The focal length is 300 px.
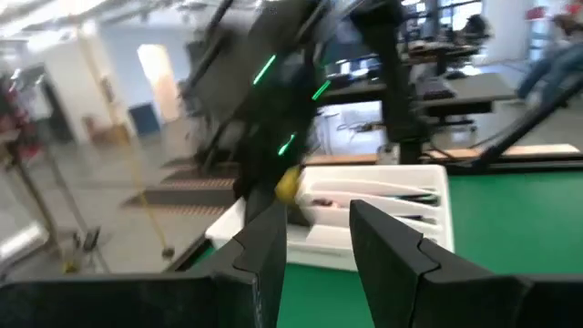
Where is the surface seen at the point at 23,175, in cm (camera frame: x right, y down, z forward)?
(-204.0, 6.3, 220.2)

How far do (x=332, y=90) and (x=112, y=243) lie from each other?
2236mm

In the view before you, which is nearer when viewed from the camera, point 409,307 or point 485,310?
point 485,310

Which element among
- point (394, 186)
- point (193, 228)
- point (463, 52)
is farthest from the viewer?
point (463, 52)

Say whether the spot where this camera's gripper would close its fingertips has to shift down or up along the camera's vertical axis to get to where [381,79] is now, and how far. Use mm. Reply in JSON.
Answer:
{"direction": "up", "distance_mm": 188}

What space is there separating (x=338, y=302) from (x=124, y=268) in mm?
2153

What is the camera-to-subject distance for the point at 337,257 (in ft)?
1.396

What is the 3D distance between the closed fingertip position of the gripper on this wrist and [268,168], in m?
0.185

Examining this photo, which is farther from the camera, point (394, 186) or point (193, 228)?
point (193, 228)

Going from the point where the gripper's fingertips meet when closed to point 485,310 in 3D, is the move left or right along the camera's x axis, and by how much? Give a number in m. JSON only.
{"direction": "right", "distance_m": 0.018}

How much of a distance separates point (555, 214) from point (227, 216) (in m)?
0.560

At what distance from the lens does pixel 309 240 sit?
47.0 cm

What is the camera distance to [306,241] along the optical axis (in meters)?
0.466

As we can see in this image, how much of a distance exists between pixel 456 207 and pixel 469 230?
7.4 cm

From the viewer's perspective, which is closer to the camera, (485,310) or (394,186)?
(485,310)

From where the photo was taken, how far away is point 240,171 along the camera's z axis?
29.3cm

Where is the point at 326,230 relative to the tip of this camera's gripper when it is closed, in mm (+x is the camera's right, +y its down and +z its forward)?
(43, 85, 370)

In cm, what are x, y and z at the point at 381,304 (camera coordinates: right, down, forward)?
(2.4, 3.7, 8.0)

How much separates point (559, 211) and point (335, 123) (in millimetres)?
3654

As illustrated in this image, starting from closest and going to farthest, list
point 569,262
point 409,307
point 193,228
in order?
point 409,307 → point 569,262 → point 193,228

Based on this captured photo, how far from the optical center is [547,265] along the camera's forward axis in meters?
0.382

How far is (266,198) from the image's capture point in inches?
11.86

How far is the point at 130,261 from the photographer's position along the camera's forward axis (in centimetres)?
211.7

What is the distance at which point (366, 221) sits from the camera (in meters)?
0.088

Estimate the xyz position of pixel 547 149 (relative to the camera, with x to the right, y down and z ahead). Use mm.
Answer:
(593, -40, 684)

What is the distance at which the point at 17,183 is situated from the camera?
7.157 feet
